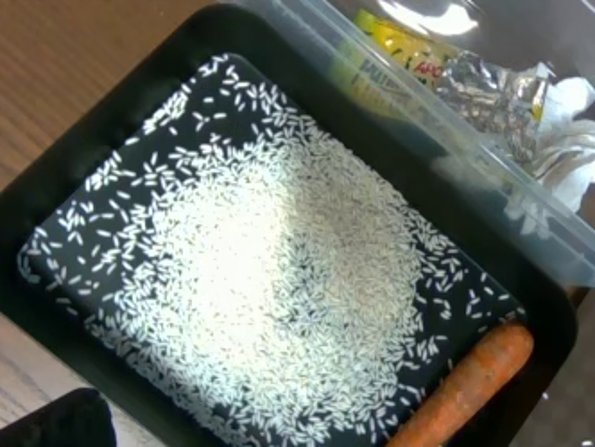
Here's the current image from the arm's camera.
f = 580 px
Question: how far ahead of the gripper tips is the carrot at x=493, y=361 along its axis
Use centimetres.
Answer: 18.2 centimetres

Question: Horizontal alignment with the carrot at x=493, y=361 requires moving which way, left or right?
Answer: Right

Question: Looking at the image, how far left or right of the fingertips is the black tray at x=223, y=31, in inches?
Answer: Left 3.5 inches

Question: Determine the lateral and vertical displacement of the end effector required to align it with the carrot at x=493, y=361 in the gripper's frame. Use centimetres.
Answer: Right 6.1 centimetres; down 14.4 centimetres

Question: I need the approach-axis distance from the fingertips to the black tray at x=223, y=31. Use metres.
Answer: 0.262 metres

